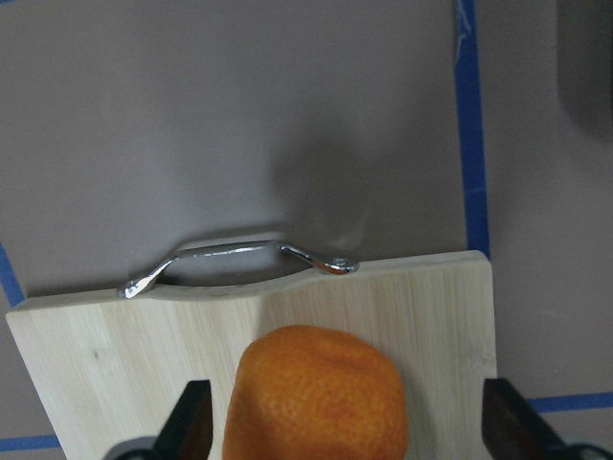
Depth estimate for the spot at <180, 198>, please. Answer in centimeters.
18.9 centimeters
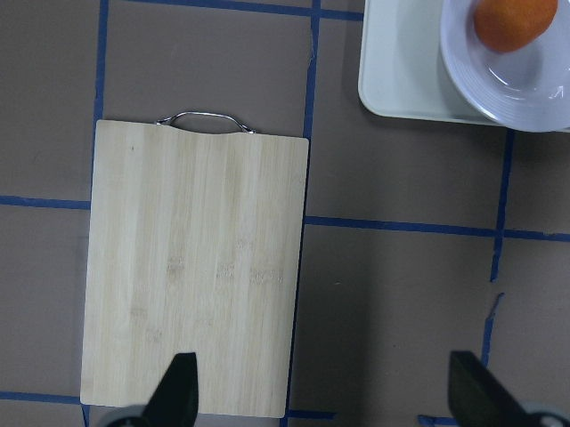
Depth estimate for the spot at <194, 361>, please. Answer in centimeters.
14.4 centimeters
